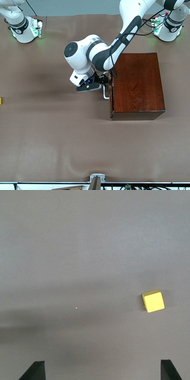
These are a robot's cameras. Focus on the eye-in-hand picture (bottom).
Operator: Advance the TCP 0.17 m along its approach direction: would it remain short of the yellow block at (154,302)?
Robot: Yes
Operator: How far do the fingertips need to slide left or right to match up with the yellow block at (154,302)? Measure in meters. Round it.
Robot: Right by 0.12 m
